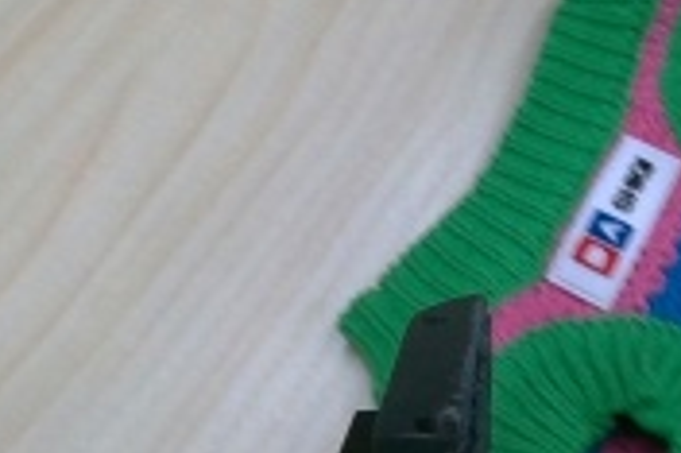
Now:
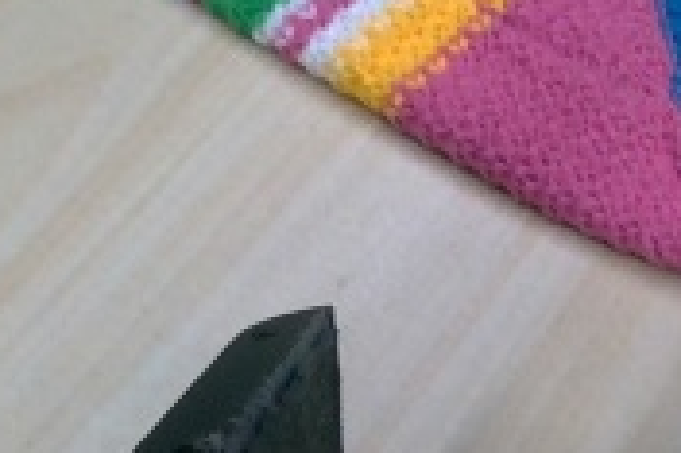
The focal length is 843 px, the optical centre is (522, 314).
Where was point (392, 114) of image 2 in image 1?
out of view
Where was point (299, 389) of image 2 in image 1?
on the gripper
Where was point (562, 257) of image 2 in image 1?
out of view
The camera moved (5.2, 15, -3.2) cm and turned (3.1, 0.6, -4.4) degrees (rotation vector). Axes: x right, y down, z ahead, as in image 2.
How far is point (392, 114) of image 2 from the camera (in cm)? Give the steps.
In image 1: out of view, so can't triangulate
Depth by eye ≈ 15.5 cm
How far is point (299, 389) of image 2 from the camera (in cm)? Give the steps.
In image 1: it moves with the camera, so can't triangulate
Depth by eye ≈ 8.3 cm
